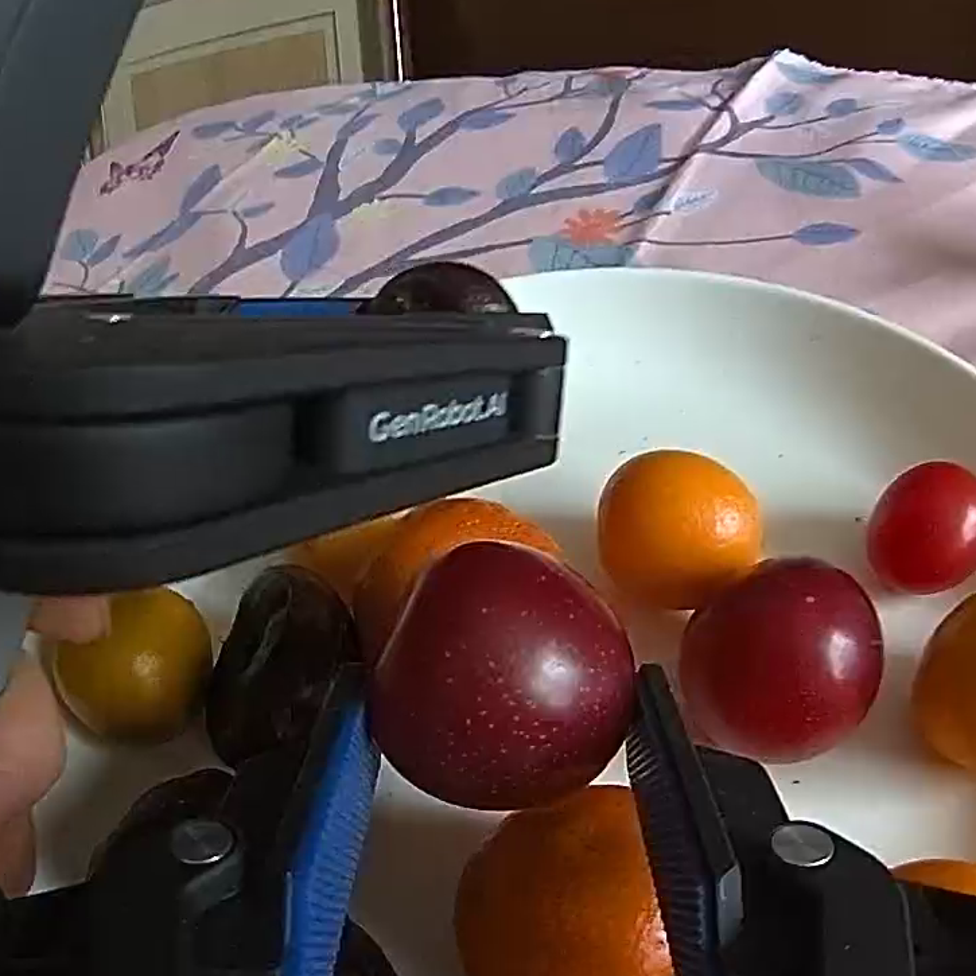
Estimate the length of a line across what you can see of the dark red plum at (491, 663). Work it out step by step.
True span ~ 3.8 cm
Opposite edges: (443, 553), (551, 801)
Span in pixels = sqrt((551 - 443)**2 + (801 - 553)**2) = 270 px
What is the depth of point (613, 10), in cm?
90.7
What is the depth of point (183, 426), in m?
0.06
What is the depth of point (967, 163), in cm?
32.0
